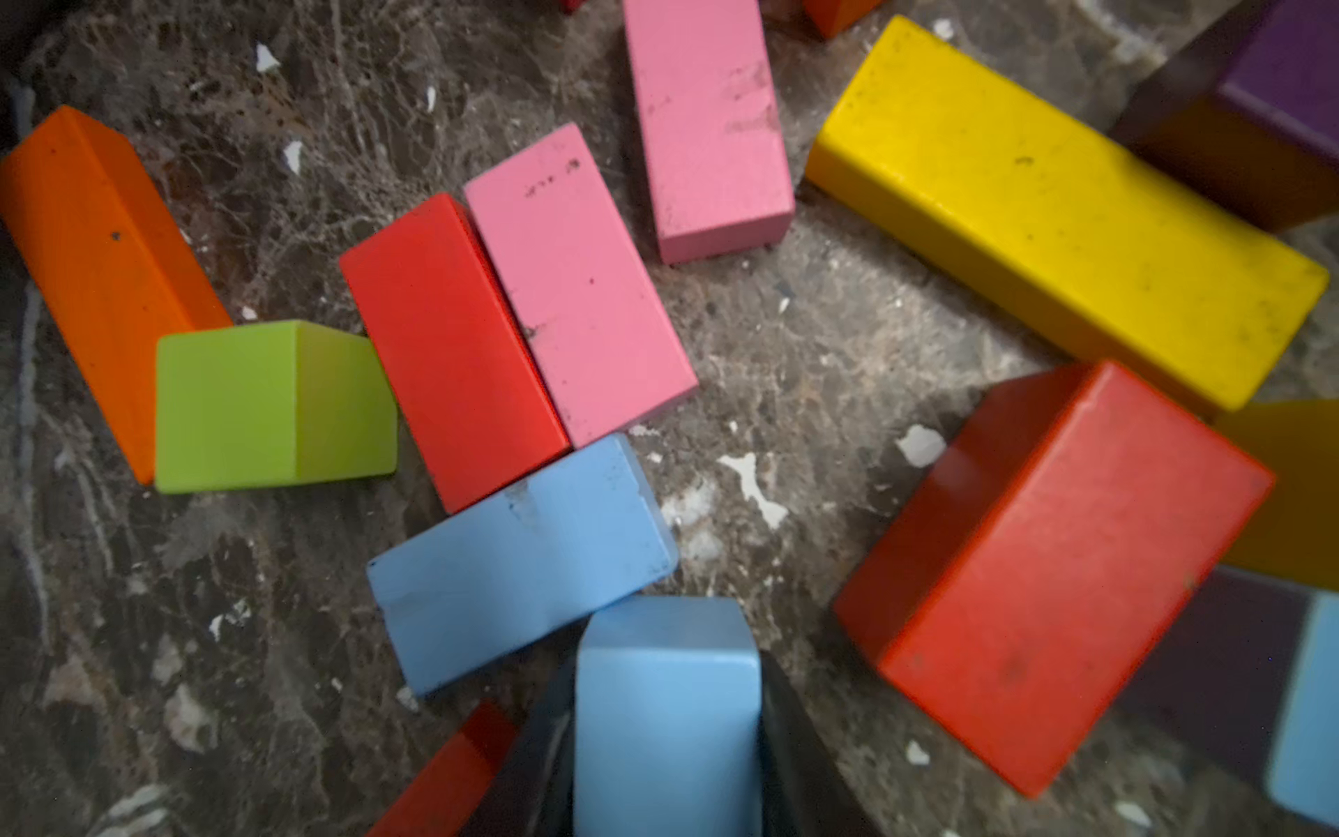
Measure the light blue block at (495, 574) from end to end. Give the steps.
Actual span ≈ 6.2 cm
Edge pixels: (387, 628), (654, 497)
Apparent span = sqrt((654 - 387)^2 + (628 - 497)^2) = 297 px
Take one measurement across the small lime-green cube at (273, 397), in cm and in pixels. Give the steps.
Actual span ≈ 2.9 cm
Edge pixels: (268, 323), (279, 486)
Apparent span = sqrt((279 - 268)^2 + (486 - 323)^2) = 163 px
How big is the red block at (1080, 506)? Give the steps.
Actual span ≈ 5.8 cm
Edge pixels: (926, 711), (1164, 396)
Apparent span = sqrt((1164 - 926)^2 + (711 - 396)^2) = 395 px
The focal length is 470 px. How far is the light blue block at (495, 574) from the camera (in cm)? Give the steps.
Distance = focal length * actual span / apparent span = 470 * 6.2 / 297 = 9.8 cm
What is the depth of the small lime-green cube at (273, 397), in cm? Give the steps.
Distance = focal length * actual span / apparent span = 470 * 2.9 / 163 = 8.4 cm
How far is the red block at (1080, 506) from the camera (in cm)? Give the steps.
Distance = focal length * actual span / apparent span = 470 * 5.8 / 395 = 6.9 cm
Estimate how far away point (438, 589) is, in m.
0.098
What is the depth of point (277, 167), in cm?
12.5
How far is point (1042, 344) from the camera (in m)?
0.102
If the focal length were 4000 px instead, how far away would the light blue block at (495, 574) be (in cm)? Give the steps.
Distance = focal length * actual span / apparent span = 4000 * 6.2 / 297 = 83.5 cm
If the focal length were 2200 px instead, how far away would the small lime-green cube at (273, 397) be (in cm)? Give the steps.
Distance = focal length * actual span / apparent span = 2200 * 2.9 / 163 = 39.1 cm
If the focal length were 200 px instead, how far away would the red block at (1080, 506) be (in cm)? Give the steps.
Distance = focal length * actual span / apparent span = 200 * 5.8 / 395 = 2.9 cm
